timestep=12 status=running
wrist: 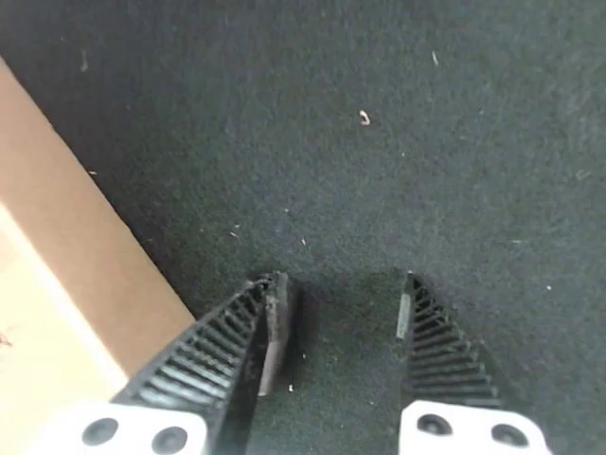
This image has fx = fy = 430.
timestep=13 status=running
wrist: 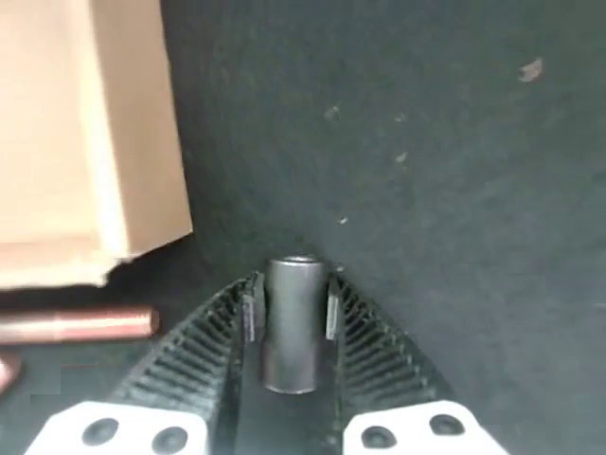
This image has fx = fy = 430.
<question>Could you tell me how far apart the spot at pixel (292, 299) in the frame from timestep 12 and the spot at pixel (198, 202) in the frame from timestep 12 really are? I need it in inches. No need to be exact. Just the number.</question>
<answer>2</answer>
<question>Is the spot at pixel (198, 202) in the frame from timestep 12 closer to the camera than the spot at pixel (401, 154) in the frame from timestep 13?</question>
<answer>no</answer>
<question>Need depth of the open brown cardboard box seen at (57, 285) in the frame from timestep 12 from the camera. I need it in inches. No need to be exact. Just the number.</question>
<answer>5</answer>
